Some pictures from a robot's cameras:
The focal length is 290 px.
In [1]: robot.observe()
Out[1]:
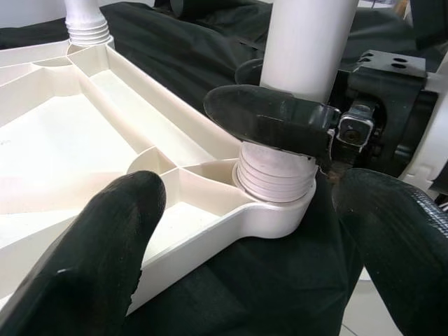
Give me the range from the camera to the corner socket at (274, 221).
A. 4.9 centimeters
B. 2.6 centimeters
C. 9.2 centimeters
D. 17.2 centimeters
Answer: D.
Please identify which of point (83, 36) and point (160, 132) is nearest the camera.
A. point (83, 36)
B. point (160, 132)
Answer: B.
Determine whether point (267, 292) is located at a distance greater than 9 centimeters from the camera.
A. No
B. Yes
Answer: B.
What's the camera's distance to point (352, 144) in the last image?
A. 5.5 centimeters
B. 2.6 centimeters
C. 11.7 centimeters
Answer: C.
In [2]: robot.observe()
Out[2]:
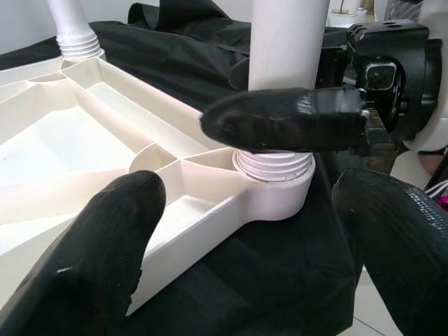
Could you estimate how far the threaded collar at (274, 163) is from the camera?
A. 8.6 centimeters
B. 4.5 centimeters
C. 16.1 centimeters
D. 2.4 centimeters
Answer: C.
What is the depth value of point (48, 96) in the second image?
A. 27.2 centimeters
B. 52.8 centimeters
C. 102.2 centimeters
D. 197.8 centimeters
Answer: A.
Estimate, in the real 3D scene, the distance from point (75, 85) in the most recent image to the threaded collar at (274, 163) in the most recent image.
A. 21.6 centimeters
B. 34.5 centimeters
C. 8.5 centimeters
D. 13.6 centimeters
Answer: A.
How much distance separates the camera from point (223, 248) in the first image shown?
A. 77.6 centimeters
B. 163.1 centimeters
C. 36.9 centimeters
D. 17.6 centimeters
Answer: D.
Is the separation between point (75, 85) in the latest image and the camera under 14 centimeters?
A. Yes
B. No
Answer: B.
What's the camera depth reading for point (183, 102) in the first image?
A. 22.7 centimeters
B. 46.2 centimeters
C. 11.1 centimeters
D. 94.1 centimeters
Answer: A.
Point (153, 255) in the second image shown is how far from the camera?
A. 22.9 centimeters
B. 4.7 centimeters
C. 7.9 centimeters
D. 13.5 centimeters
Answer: D.
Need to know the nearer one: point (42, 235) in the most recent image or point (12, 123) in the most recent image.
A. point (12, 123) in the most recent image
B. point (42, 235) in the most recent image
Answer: B.
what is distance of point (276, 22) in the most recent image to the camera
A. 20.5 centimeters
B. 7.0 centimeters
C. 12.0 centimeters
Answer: C.
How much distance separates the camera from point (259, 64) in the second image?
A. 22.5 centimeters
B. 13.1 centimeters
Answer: B.
